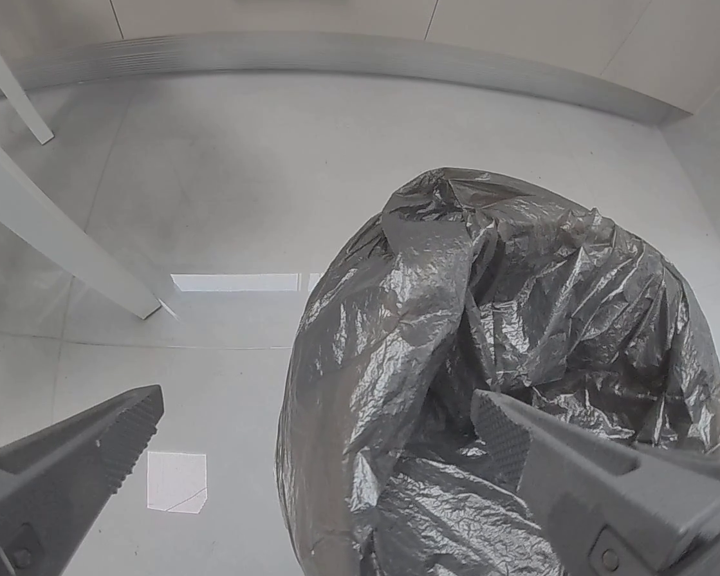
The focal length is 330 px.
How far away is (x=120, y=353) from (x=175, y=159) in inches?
10.65

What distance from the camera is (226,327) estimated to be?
1.123ft

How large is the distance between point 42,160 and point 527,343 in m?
0.635

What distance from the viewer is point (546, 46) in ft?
1.434

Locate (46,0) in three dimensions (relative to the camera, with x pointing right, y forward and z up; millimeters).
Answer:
(-414, 214, 372)

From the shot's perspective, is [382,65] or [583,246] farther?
[382,65]

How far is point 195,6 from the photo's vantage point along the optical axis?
1.003ft

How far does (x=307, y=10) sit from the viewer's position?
35.0 cm

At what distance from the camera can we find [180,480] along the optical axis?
0.284 meters

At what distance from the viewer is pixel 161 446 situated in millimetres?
291

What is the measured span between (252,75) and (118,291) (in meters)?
0.434

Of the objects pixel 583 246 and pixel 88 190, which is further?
pixel 88 190

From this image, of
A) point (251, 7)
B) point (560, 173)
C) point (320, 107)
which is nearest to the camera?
point (251, 7)

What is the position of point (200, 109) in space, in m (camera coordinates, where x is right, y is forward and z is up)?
(-0.246, 0.431, 0.275)

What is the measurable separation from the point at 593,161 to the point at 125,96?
88.8 cm

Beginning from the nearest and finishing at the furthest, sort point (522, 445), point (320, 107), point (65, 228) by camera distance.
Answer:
point (522, 445) < point (65, 228) < point (320, 107)

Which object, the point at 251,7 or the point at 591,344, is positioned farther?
the point at 251,7

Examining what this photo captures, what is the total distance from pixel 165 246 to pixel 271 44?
36.5 centimetres

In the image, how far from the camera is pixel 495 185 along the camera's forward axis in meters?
0.167

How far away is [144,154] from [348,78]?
1.209ft

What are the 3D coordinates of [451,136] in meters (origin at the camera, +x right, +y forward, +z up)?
(0.156, 0.507, 0.242)

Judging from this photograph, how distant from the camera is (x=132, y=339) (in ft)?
1.030

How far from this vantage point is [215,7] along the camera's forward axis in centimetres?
31.5
